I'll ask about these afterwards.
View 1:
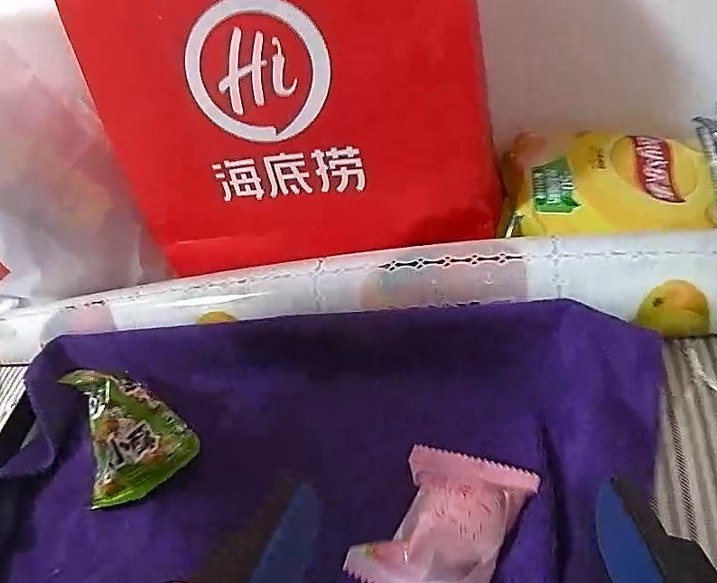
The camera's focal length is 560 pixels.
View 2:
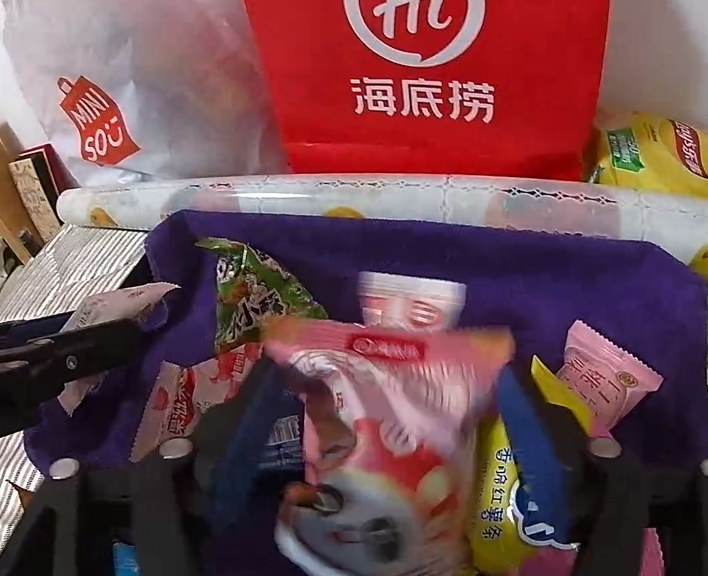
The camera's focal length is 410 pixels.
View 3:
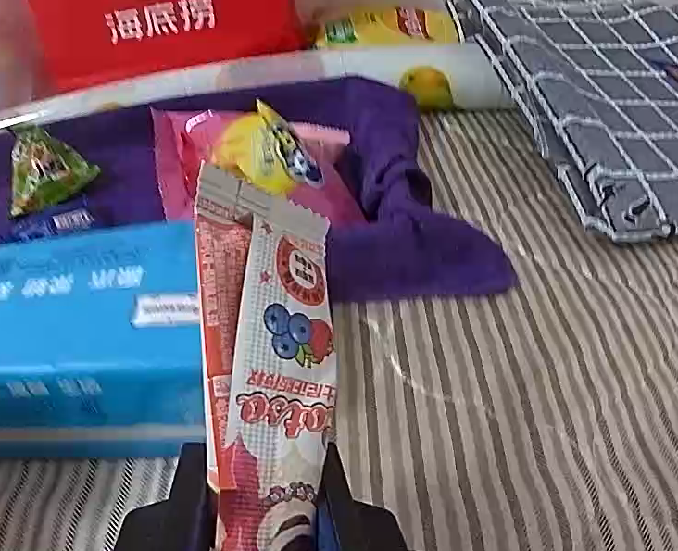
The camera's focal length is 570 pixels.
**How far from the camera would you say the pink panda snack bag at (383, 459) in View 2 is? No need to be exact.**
10cm

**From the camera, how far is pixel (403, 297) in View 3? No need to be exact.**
27cm

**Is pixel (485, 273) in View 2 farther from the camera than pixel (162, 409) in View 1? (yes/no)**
no

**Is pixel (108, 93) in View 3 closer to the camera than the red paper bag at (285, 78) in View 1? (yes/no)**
no

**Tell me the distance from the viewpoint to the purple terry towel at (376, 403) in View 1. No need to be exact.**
27cm

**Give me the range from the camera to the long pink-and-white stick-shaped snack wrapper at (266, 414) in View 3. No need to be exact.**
10cm

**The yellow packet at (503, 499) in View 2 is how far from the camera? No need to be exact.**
10cm

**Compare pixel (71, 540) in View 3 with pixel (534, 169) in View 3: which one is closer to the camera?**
pixel (71, 540) in View 3

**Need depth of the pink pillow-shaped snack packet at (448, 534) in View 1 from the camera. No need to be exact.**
19cm

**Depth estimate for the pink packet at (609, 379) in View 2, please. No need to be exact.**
16cm

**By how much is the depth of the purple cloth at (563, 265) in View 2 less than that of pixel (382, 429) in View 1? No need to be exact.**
4cm

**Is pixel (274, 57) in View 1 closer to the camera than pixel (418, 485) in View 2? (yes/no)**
no

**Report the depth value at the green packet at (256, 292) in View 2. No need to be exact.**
22cm

